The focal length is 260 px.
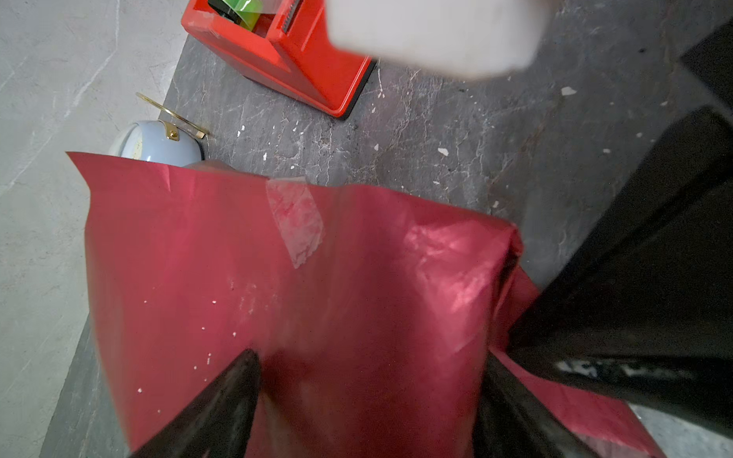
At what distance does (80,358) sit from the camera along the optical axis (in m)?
0.362

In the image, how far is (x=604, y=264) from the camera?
2.53 inches

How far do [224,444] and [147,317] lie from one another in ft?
0.221

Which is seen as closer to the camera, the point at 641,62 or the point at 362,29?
the point at 362,29

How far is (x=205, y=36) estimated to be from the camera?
0.195 metres

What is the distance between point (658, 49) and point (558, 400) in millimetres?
143

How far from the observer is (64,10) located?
0.969ft

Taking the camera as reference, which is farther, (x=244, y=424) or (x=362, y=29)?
(x=244, y=424)

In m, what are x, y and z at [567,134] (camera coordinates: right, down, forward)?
(0.094, -0.042, 0.122)

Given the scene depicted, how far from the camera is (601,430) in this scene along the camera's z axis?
0.317 feet

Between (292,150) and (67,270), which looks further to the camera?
(67,270)

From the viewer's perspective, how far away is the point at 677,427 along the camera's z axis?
95mm

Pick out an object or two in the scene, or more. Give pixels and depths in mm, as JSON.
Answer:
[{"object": "red tape dispenser", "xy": [281, 47], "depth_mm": 141}, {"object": "small pale-blue clock", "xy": [159, 144], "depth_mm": 246}]

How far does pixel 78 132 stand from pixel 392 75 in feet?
1.391

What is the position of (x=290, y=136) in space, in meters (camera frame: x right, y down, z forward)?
(-0.064, -0.073, 0.219)

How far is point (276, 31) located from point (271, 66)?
0.041m

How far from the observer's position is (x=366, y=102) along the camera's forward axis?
0.604 feet

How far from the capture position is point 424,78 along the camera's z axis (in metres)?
0.164
